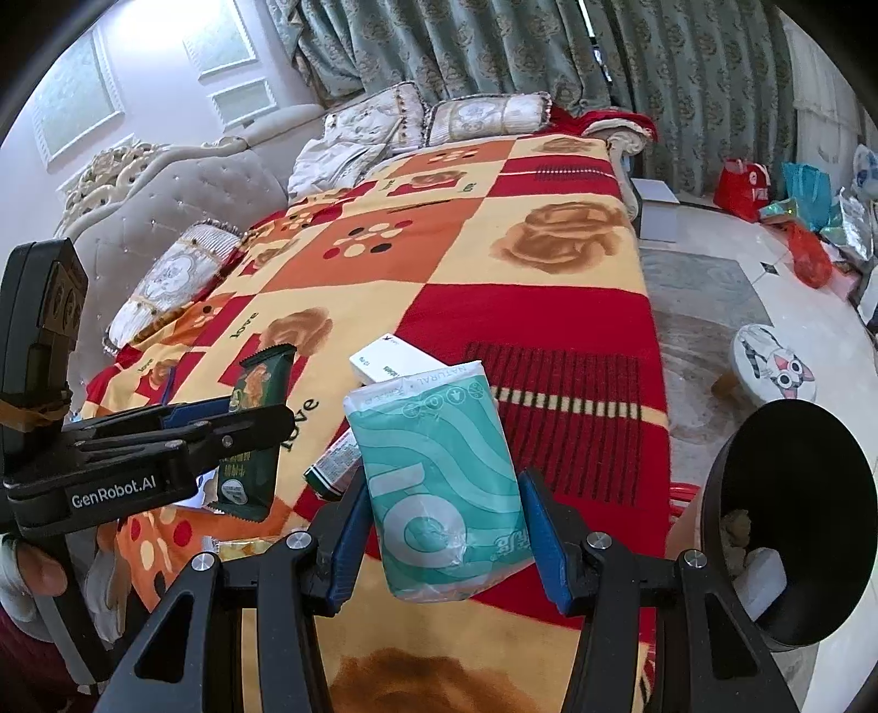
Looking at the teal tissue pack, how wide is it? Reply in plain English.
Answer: In reality, the teal tissue pack is 1.9 inches wide.
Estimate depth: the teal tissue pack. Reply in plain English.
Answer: Measured from the camera, the teal tissue pack is 4.0 inches away.
